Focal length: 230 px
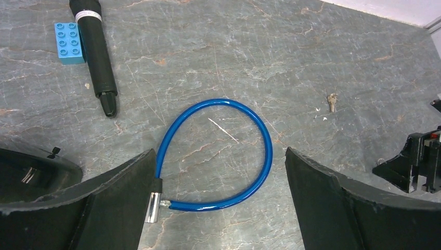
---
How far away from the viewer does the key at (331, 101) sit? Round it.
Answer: approximately 49 centimetres
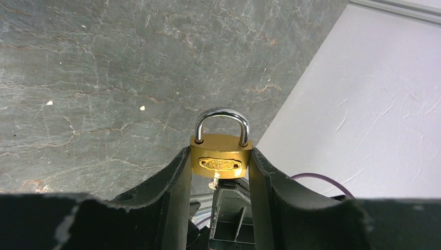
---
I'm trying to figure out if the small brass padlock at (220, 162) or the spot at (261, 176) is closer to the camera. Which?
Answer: the spot at (261, 176)
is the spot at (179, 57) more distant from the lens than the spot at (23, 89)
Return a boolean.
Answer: true
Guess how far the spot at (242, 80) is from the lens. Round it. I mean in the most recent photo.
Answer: approximately 43 centimetres
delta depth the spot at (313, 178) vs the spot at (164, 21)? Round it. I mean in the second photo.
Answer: approximately 41 centimetres
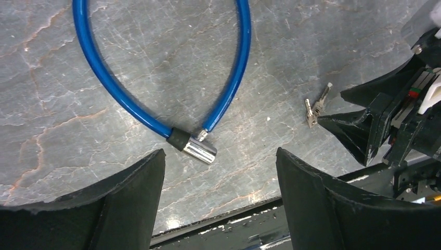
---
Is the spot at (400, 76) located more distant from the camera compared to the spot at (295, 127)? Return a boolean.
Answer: false
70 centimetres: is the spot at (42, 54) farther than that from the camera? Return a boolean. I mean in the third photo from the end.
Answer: false
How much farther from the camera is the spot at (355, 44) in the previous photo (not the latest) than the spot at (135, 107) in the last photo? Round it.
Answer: 43 centimetres
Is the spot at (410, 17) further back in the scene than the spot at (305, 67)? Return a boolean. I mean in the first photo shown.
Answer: true
